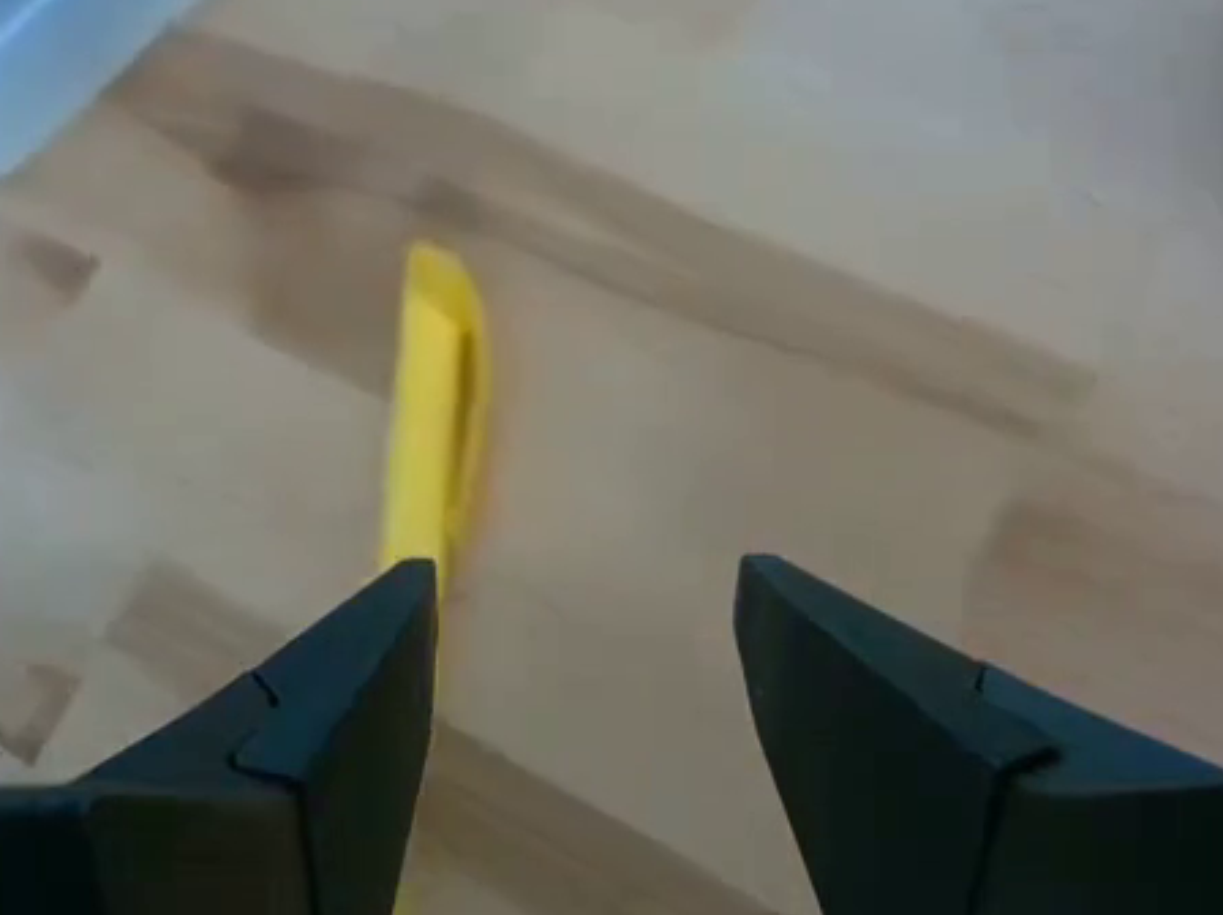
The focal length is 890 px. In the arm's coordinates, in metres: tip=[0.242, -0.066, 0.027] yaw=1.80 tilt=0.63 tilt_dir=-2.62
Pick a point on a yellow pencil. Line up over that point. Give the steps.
Yellow pencil: pixel (431, 418)
Going straight down, the gripper lands at: (637, 626)
Error right in the picture ≈ -0.033 m
Error up in the picture ≈ 0.034 m
Picture right, in the arm's axes = (cos(yaw), sin(yaw)) = (cos(1.80), sin(1.80)) = (-0.227, 0.974)
Picture up, in the arm's axes = (-sin(yaw), cos(yaw)) = (-0.974, -0.227)
Move = error right * picture right + error up * picture up = -0.033 * (-0.227, 0.974) + 0.034 * (-0.974, -0.227) = (-0.026, -0.040) m
Goal = tip + move = (0.242, -0.066) + (-0.026, -0.040) = (0.216, -0.106) m
Length of the move = sqrt((-0.026)^2 + (-0.040)^2) = 0.048 m
Lined up to begin with (within 0.02 m)? 0.048 >= 0.02, so no
